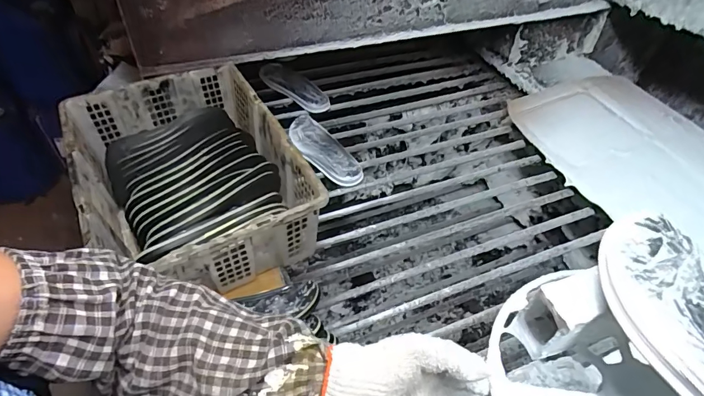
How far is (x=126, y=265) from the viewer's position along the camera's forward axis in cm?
38.8

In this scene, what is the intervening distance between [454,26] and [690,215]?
2.277 feet

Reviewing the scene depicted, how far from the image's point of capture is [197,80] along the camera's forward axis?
91.1cm

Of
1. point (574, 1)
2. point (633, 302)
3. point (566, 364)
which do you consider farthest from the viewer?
point (574, 1)

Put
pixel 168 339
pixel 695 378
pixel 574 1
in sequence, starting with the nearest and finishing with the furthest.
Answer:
pixel 695 378 < pixel 168 339 < pixel 574 1

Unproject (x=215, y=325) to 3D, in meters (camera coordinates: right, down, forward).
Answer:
(-0.122, 0.114, 0.366)

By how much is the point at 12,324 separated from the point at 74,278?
0.05 metres

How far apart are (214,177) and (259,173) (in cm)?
8.7

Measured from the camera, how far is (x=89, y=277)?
31.9 cm

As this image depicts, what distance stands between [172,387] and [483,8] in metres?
1.15

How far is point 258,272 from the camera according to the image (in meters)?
0.74

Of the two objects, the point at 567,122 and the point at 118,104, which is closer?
the point at 118,104

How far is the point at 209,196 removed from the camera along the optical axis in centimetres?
76.1

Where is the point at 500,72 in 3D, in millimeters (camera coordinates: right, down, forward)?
(482, -407, 1352)

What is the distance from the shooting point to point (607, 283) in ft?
1.11

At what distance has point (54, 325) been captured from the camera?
0.28m

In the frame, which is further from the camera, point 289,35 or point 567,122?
point 567,122

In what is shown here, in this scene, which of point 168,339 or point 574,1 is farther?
point 574,1

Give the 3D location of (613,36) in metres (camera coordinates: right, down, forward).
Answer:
(0.912, -0.562, 1.458)

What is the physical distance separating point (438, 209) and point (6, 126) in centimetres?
172.4

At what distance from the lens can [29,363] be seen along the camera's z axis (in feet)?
0.93

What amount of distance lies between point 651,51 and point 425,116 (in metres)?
1.03

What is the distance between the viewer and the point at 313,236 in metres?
0.73
